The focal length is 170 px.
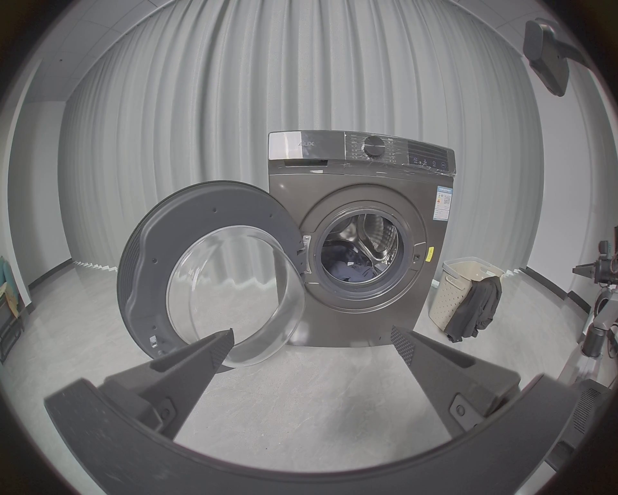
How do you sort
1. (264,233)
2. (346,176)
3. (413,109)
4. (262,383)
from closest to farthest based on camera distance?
1. (264,233)
2. (346,176)
3. (262,383)
4. (413,109)

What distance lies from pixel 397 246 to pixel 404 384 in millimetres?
552

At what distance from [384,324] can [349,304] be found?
198mm

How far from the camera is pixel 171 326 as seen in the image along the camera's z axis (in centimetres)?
23.3

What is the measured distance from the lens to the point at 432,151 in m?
0.389

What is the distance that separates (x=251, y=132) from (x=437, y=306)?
4.717ft

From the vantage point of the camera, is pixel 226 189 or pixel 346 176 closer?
pixel 226 189

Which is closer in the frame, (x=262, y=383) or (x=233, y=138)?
(x=262, y=383)

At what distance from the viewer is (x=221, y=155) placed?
0.877 m

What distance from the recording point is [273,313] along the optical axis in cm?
44.9

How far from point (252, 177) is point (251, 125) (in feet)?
1.019

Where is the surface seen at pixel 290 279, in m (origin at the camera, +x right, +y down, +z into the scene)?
(-0.043, 0.076, 0.394)

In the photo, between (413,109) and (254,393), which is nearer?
(254,393)

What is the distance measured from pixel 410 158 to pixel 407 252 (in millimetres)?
297

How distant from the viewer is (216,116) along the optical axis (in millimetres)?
768

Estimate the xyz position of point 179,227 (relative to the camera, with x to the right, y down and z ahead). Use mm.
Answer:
(-204, -32, 223)

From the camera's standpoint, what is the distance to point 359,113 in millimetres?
773

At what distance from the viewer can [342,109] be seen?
78.6 centimetres

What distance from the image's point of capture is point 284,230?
40.7 cm

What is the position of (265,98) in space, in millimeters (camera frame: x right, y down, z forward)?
(-253, -876, 766)

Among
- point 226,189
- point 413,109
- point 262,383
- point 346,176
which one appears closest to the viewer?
point 226,189

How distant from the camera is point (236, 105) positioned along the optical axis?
757 millimetres

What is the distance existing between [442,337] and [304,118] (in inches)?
55.81
